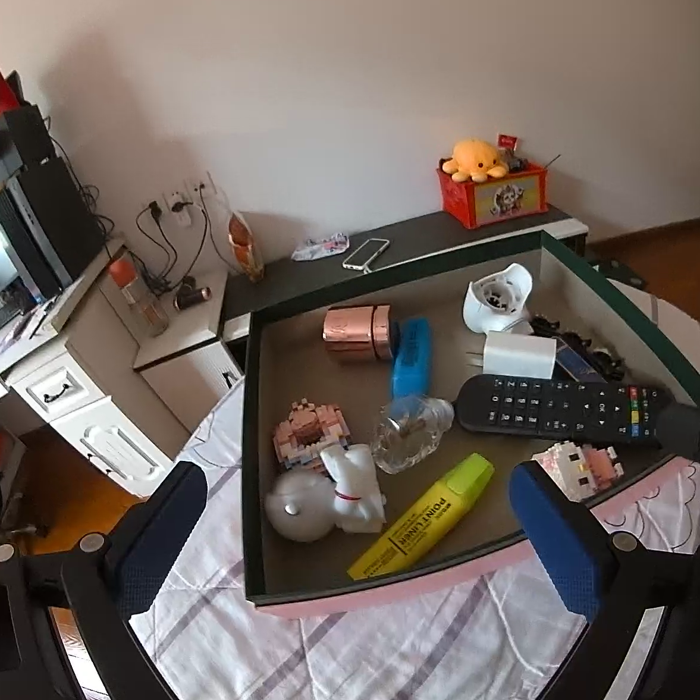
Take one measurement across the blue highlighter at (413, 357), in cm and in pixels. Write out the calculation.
True size ≈ 2.7 cm
Endpoints: (395, 356), (431, 359)
Apparent size = √((431 − 395)² + (359 − 356)²) = 36 px
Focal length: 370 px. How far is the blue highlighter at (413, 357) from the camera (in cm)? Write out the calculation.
Depth = focal length × true size / apparent size = 370 × 2.7 / 36 = 27.8 cm
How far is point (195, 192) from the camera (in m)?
1.017
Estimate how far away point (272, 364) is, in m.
0.307
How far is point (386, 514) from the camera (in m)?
0.202
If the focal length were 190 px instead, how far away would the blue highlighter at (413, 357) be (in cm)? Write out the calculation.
Depth = focal length × true size / apparent size = 190 × 2.7 / 36 = 14.2 cm
